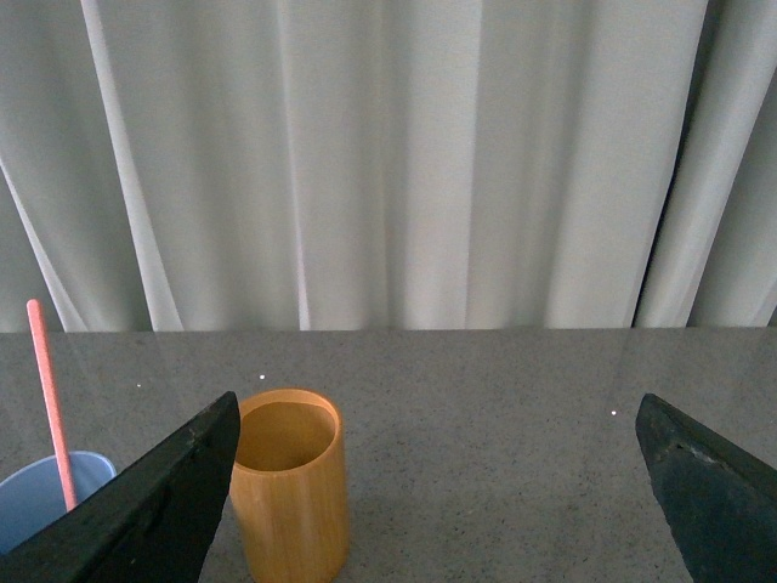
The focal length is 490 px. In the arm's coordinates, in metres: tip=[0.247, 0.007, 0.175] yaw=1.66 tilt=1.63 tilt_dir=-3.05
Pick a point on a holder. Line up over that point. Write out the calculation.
Holder: at (289, 487)
Where the gripper would land: below the image
Gap right in the image ≈ -0.072 m
Gap up in the image ≈ 0.127 m
Image right, in the arm's axes = (cos(yaw), sin(yaw)) = (cos(1.66), sin(1.66)) = (-0.089, 0.996)
Image up, in the arm's axes = (-sin(yaw), cos(yaw)) = (-0.996, -0.089)
Move = gap right · image right + gap up · image up = -0.072 · (-0.089, 0.996) + 0.127 · (-0.996, -0.089) = (-0.120, -0.083) m
New position = tip + move = (0.247, 0.007) + (-0.120, -0.083) = (0.127, -0.076) m
Length of the move = √((-0.120)² + (-0.083)²) = 0.146 m
Lined up before moving (within 0.02 m)? 0.146 ≥ 0.02, so no
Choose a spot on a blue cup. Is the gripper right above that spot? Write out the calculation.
Blue cup: at (43, 492)
Where the gripper would land: below the image
Gap right in the image ≈ -0.249 m
Gap up in the image ≈ 0.150 m
Image right, in the arm's axes = (cos(yaw), sin(yaw)) = (cos(1.66), sin(1.66)) = (-0.089, 0.996)
Image up, in the arm's axes = (-sin(yaw), cos(yaw)) = (-0.996, -0.089)
Move = gap right · image right + gap up · image up = -0.249 · (-0.089, 0.996) + 0.150 · (-0.996, -0.089) = (-0.127, -0.261) m
New position = tip + move = (0.247, 0.007) + (-0.127, -0.261) = (0.120, -0.254) m
Length of the move = √((-0.127)² + (-0.261)²) = 0.290 m
Lined up (within 0.02 m)? 0.290 ≥ 0.02, so no
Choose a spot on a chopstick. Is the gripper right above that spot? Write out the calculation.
Chopstick: at (52, 402)
Where the gripper would land: below the image
Gap right in the image ≈ -0.238 m
Gap up in the image ≈ 0.174 m
Image right, in the arm's axes = (cos(yaw), sin(yaw)) = (cos(1.66), sin(1.66)) = (-0.089, 0.996)
Image up, in the arm's axes = (-sin(yaw), cos(yaw)) = (-0.996, -0.089)
Move = gap right · image right + gap up · image up = -0.238 · (-0.089, 0.996) + 0.174 · (-0.996, -0.089) = (-0.152, -0.253) m
New position = tip + move = (0.247, 0.007) + (-0.152, -0.253) = (0.095, -0.246) m
Length of the move = √((-0.152)² + (-0.253)²) = 0.295 m
Lined up (within 0.02 m)? 0.295 ≥ 0.02, so no
